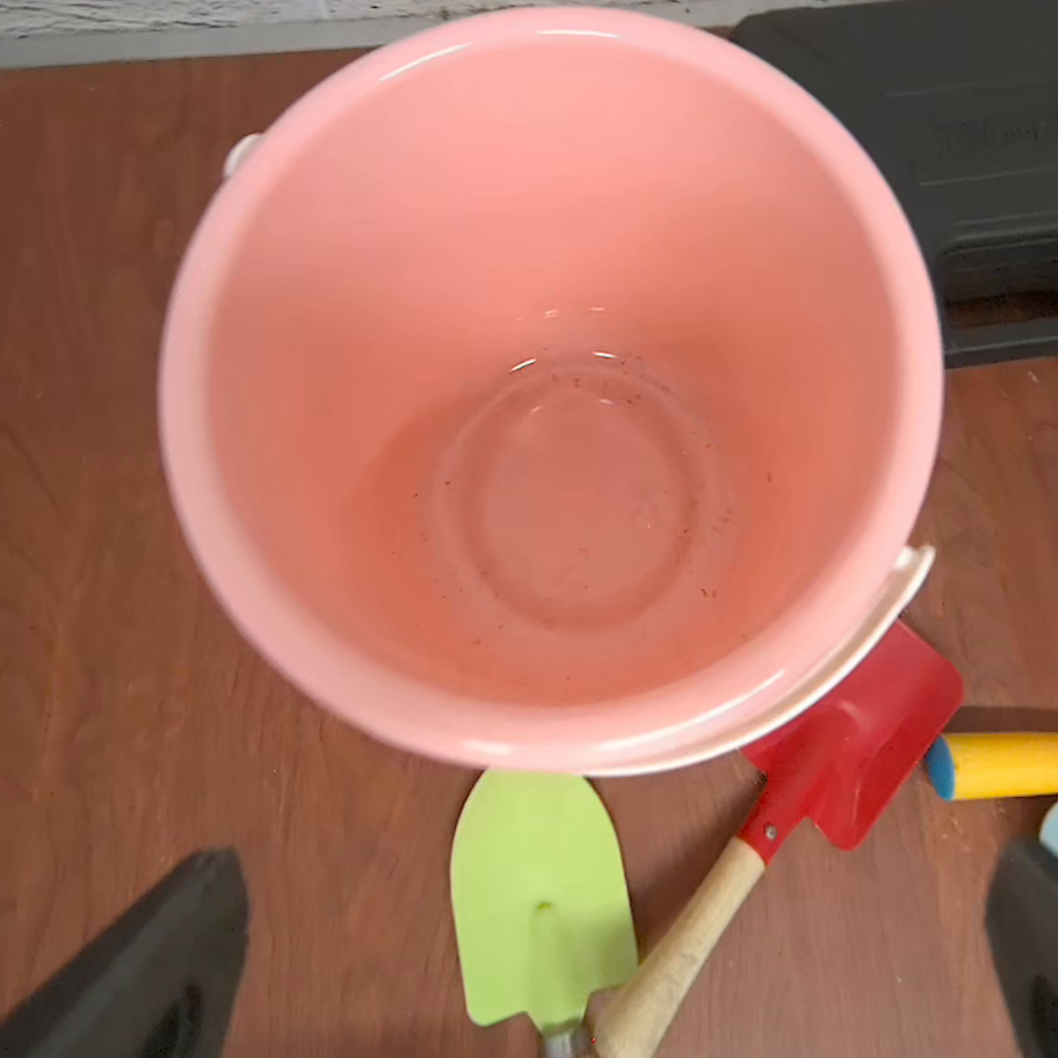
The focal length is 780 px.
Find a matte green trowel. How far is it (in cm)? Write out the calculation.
Location: (541, 892)
Opposite edges: (458, 946), (632, 926)
Size in the image = sqrt((632 - 458)^2 + (946 - 926)^2) = 175 px
True size ≈ 7.4 cm
Distance = focal length * true size / size in the image = 780 * 7.4 / 175 = 33.0 cm
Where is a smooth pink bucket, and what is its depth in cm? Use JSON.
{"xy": [549, 366], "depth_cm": 40.6}
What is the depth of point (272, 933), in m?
0.34
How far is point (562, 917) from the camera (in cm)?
33.6
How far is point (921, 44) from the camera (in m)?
0.41
